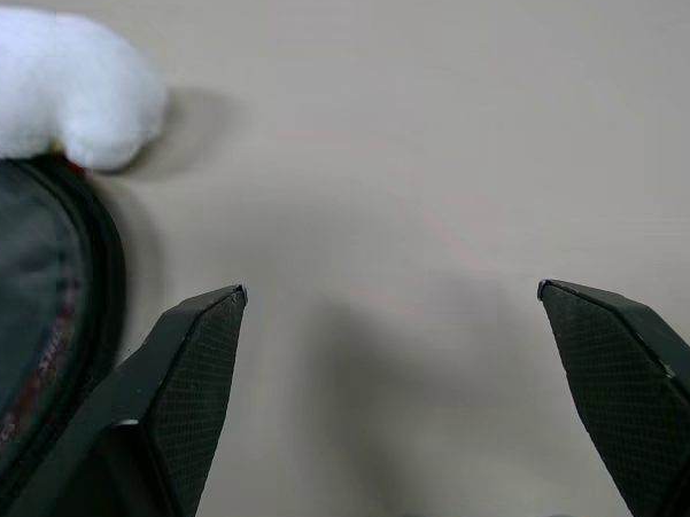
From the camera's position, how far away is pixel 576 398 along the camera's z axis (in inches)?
3.48

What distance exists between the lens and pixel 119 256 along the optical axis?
0.153 meters

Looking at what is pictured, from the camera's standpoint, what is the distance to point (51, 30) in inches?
5.74

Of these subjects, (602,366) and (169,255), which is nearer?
(602,366)

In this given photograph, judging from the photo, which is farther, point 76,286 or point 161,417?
point 76,286

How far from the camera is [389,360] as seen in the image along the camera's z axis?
5.29 inches

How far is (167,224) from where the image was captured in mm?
167

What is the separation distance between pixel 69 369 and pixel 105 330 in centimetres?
1.4

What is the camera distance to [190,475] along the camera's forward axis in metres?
0.069

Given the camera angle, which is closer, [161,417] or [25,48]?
[161,417]

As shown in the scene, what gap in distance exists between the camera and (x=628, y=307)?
0.254 feet

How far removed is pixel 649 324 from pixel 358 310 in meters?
0.085

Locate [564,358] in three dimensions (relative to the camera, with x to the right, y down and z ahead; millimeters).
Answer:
(46, 21, 94)

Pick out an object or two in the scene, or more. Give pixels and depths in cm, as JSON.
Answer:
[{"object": "tag", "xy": [77, 167], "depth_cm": 17.0}]

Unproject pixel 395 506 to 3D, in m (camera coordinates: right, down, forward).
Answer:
(0.013, 0.062, 0.112)

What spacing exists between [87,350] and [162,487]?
0.087 metres

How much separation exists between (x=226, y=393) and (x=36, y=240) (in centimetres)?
10.7

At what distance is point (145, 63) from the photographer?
0.540ft
